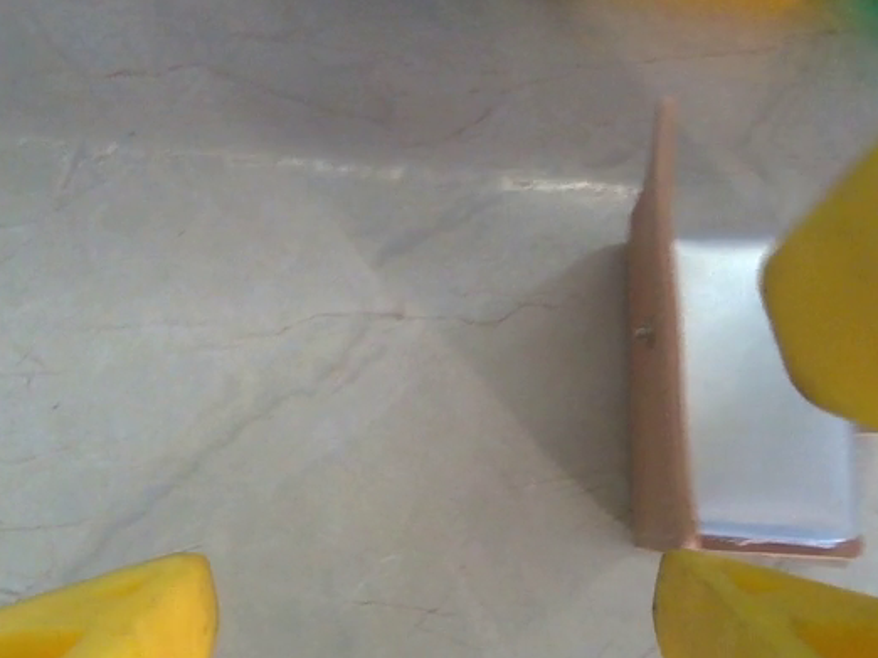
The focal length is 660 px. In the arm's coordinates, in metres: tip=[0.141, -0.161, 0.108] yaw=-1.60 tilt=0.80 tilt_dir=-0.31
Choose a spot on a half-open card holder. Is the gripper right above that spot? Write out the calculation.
Half-open card holder: pixel (742, 421)
Spot straight below the gripper: (336, 567)
Offset right in the image: about 0.123 m
Offset up in the image: about 0.043 m
Image right, in the arm's axes = (cos(yaw), sin(yaw)) = (cos(-1.60), sin(-1.60)) = (-0.029, -1.000)
Image up, in the arm's axes = (-sin(yaw), cos(yaw)) = (1.000, -0.029)
Move = offset right * image right + offset up * image up = 0.123 * (-0.029, -1.000) + 0.043 * (1.000, -0.029) = (0.039, -0.124) m
Target = tip + move = (0.141, -0.161) + (0.039, -0.124) = (0.180, -0.285) m
Length of the move = sqrt(0.039^2 + (-0.124)^2) = 0.130 m
Lined up (within 0.02 m)? 0.130 >= 0.02, so no
